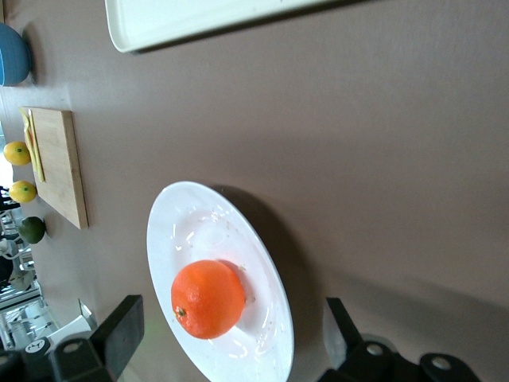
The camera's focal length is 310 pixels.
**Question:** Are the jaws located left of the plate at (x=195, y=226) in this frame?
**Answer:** No

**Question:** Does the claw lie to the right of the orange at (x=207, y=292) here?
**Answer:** Yes

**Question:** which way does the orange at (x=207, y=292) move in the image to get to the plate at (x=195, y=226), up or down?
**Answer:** Up

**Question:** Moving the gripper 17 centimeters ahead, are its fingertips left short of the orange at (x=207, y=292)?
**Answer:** No

